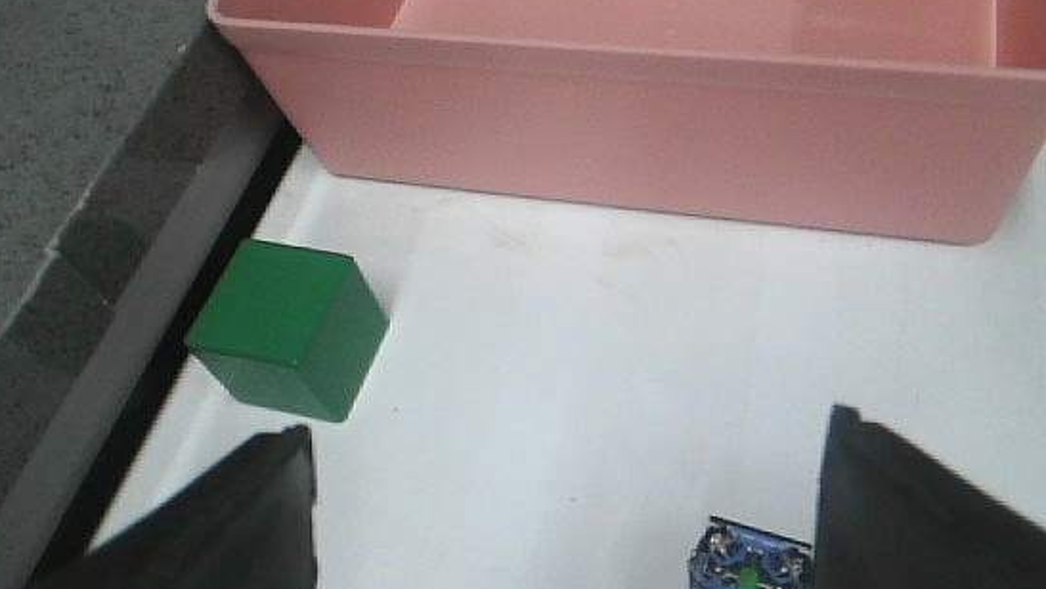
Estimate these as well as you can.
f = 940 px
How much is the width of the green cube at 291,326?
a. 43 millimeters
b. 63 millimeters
b

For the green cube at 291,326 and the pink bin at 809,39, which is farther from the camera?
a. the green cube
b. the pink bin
b

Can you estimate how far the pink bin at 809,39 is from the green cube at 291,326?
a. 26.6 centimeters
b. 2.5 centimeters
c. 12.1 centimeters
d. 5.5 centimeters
a

